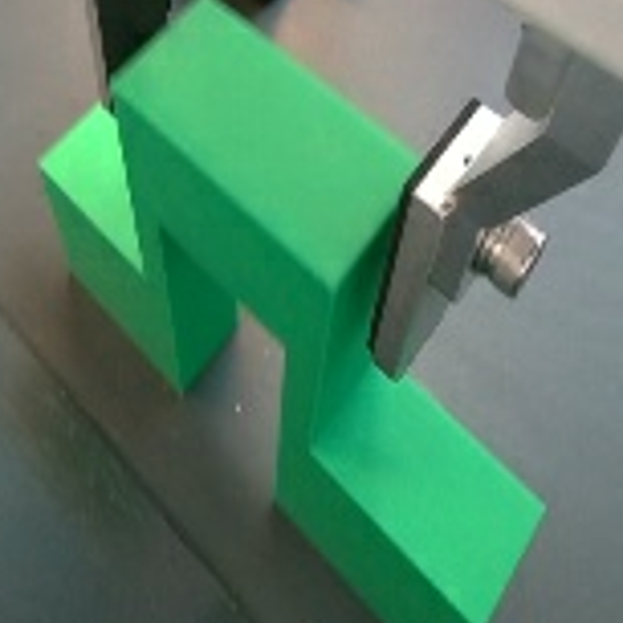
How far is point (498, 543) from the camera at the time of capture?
0.515 ft

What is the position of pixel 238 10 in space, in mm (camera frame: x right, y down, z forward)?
(-35, -106, 296)

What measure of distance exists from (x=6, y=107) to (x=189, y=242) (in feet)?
0.54

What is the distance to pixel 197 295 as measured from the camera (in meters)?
0.19

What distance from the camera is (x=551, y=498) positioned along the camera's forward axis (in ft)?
0.69

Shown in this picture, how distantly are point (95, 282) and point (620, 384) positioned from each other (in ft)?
0.60

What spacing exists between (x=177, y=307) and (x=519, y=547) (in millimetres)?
100

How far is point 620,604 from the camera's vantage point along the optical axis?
20.0cm

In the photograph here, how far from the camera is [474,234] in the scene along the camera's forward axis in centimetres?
11.1

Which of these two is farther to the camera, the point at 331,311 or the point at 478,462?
the point at 478,462

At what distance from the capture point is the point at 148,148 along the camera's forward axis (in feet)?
0.44

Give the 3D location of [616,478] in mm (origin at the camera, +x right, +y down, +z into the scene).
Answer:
(96, 40, 216)

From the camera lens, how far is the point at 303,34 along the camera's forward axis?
0.29m

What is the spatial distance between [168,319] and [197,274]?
0.01 m

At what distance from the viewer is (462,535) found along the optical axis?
15.7 cm

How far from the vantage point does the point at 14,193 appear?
243 millimetres

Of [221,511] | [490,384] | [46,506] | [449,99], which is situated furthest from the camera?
[449,99]

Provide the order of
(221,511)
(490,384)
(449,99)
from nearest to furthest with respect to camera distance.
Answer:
(221,511), (490,384), (449,99)

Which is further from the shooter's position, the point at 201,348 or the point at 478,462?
the point at 201,348

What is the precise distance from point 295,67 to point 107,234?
0.08 metres

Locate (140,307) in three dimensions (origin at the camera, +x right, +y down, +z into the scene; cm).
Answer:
(-5.4, -0.1, 19.6)

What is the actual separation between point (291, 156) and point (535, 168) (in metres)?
0.05

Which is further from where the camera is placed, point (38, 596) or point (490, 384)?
point (490, 384)
